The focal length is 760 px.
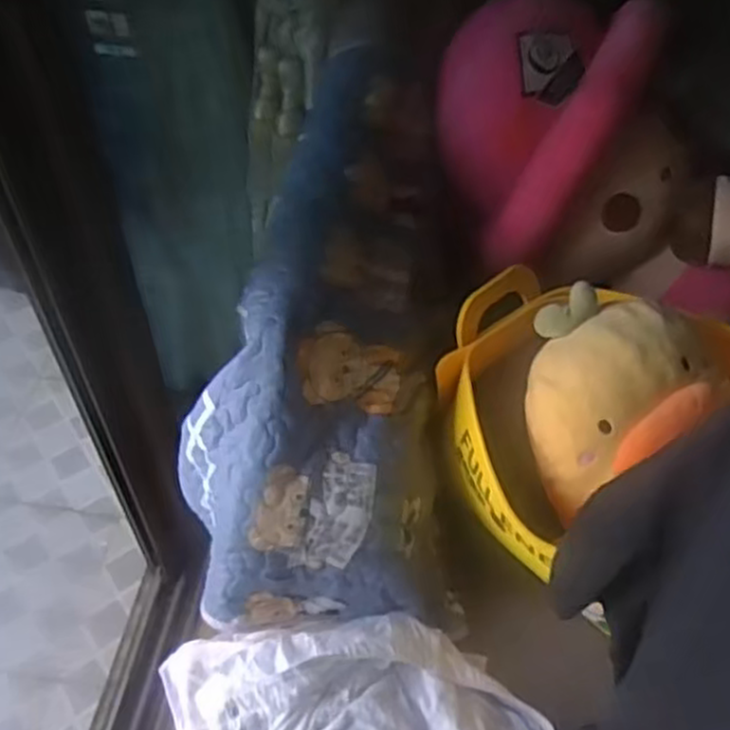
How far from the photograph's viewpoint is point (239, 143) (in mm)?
1383

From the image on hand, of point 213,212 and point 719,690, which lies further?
point 213,212

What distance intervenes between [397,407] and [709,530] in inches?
18.58

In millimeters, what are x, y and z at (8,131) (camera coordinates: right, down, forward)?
(-308, -202, 656)

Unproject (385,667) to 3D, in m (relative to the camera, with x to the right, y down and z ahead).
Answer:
(0.022, 0.327, 0.821)

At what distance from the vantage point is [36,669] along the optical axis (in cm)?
126.8

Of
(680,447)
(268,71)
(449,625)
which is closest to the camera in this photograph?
(680,447)

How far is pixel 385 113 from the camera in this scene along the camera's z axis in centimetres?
105.8

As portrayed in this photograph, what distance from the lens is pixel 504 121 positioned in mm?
1050

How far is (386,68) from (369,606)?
718 millimetres

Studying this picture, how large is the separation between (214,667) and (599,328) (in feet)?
1.915

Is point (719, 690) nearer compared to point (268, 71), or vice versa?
point (719, 690)

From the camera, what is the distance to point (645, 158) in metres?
1.072

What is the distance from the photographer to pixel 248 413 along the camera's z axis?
2.647 feet

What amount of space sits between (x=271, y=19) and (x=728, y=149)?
70.6 centimetres

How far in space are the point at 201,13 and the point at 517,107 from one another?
0.576m

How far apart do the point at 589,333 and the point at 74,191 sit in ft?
1.844

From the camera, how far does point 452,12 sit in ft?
4.114

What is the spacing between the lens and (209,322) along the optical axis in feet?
5.119

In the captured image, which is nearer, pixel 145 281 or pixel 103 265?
pixel 103 265

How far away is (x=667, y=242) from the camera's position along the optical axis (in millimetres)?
1104

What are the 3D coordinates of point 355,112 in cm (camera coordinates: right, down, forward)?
(-1.2, -34.4, 103.5)

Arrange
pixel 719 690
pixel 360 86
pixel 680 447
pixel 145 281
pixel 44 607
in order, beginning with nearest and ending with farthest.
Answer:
1. pixel 719 690
2. pixel 680 447
3. pixel 360 86
4. pixel 44 607
5. pixel 145 281
